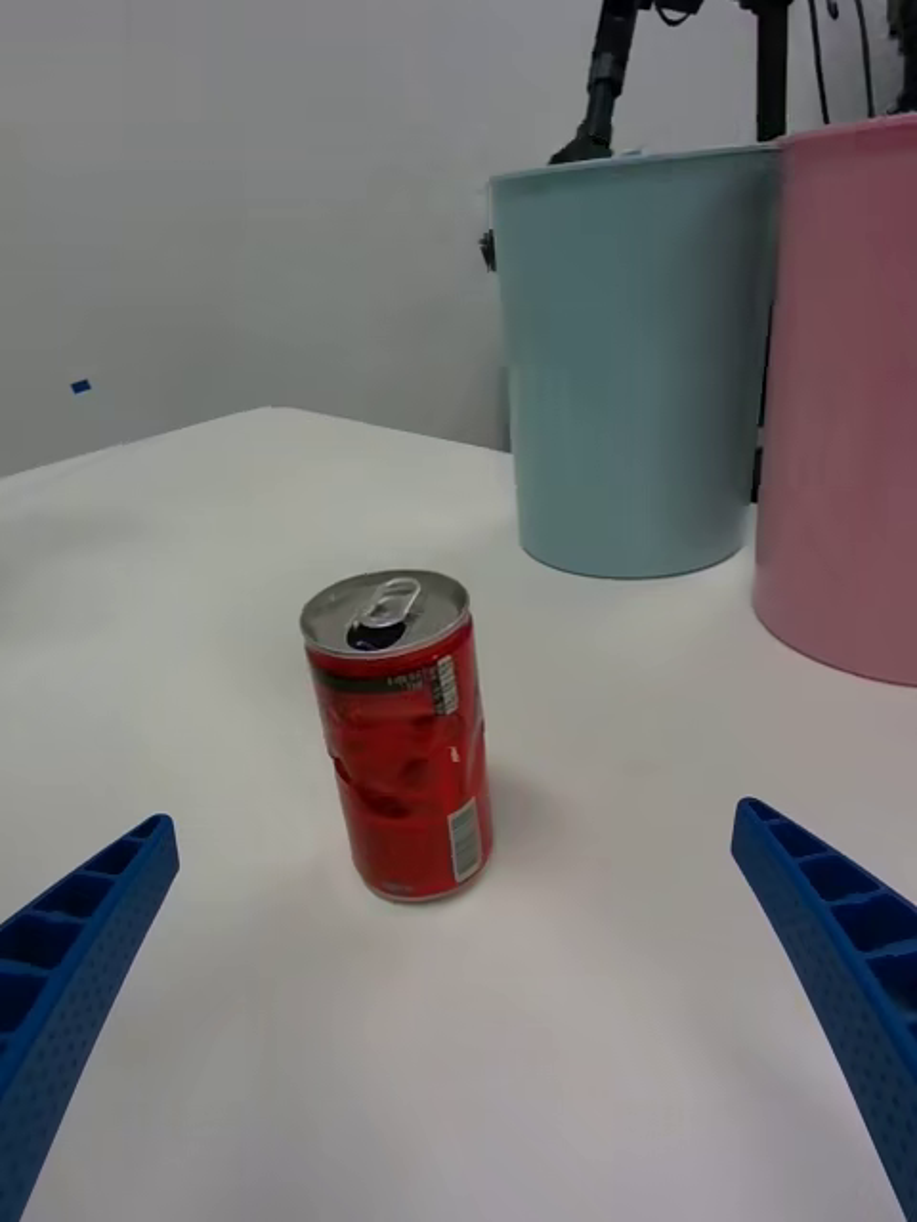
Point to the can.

(400, 736)

